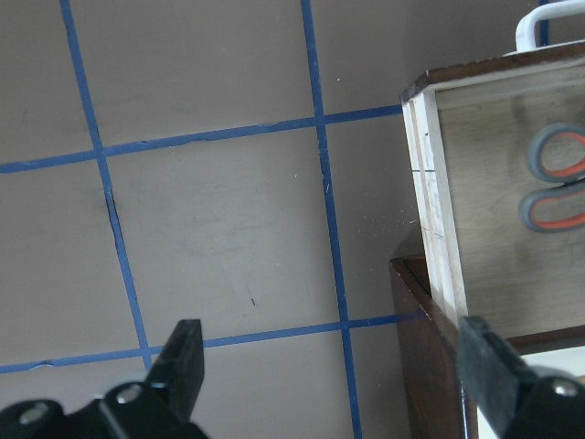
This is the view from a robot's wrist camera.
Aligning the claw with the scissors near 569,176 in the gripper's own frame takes 19.9 cm right and 3.4 cm up.
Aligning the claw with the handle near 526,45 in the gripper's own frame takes 14.5 cm right and 12.9 cm up.
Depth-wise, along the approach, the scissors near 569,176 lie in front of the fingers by 19.4 cm.
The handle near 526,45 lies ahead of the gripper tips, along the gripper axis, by 17.4 cm.
